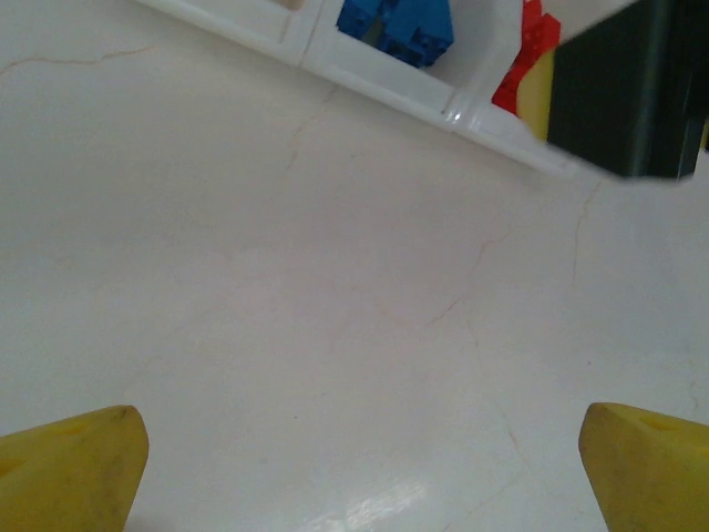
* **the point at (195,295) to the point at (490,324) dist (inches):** 8.5
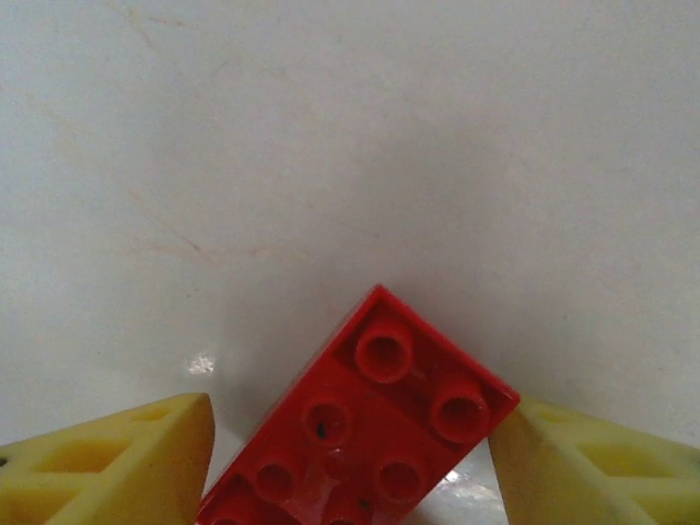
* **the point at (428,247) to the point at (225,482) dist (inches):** 2.4
